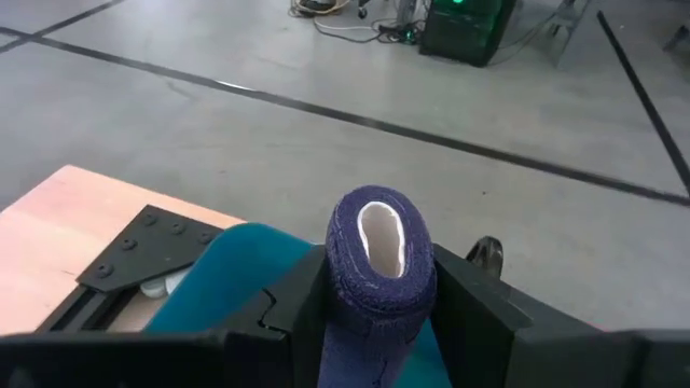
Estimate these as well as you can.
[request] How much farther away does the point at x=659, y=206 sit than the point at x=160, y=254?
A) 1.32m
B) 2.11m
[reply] A
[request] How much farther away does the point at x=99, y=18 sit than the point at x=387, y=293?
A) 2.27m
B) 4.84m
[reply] A
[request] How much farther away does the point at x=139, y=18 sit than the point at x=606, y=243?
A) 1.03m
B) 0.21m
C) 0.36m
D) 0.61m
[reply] A
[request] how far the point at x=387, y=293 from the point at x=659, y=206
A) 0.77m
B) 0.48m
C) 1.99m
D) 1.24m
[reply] C
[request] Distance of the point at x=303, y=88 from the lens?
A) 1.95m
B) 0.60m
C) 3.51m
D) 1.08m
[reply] A
